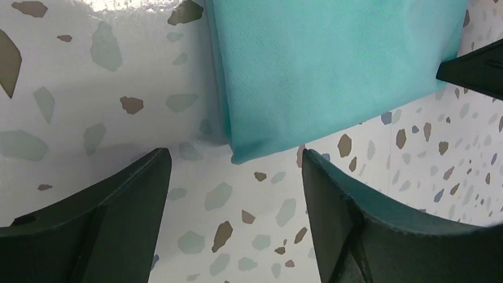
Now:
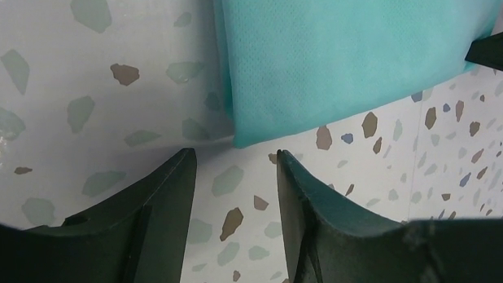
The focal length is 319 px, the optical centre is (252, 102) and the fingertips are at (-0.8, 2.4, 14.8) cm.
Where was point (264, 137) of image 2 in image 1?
[256, 154]
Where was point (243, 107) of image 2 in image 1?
[239, 129]
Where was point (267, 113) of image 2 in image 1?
[259, 133]
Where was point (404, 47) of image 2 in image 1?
[373, 73]
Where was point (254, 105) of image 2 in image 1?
[248, 127]
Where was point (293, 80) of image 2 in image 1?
[279, 104]
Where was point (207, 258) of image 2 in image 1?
[201, 268]
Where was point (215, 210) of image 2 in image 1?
[207, 223]
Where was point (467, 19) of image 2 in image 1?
[428, 47]
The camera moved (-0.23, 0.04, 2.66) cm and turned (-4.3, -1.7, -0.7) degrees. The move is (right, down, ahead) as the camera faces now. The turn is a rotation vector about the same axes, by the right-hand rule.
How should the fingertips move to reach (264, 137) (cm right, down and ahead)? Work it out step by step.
Match in image 1: (256, 154)
Lens distortion: small
Corrected for the turn = (256, 154) rotated by (4.3, 1.7, 0.7) degrees = (265, 130)
Parallax in y = 130 - 137 = -7 px, too small to triangulate
Estimated depth: about 15.7 cm
Right of the camera = (x - centre x) * depth / focal length = (264 - 252) * 15.7 / 319 = 0.6 cm
Down from the camera = (y - centre y) * depth / focal length = (137 - 102) * 15.7 / 319 = 1.7 cm
From the fingertips = (right, down, depth) - fingertips = (0.6, 1.7, 15.7) - (-0.8, 2.4, 14.8) = (1.4, -0.7, 0.9) cm
Would the fingertips close on that exact spot? maybe
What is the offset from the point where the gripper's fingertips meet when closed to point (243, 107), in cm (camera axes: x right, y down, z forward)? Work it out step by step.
Match in image 1: (239, 129)
Lens distortion: small
Corrected for the turn = (239, 129) rotated by (4.3, 1.7, 0.7) degrees = (248, 105)
Parallax in x = 248 - 243 = 5 px, too small to triangulate
Estimated depth: about 14.3 cm
Right of the camera = (x - centre x) * depth / focal length = (243 - 252) * 14.3 / 319 = -0.4 cm
Down from the camera = (y - centre y) * depth / focal length = (107 - 102) * 14.3 / 319 = 0.2 cm
From the fingertips = (right, down, depth) - fingertips = (-0.4, 0.2, 14.3) - (-0.8, 2.4, 14.8) = (0.4, -2.2, -0.5) cm
Would the fingertips close on that exact spot? no
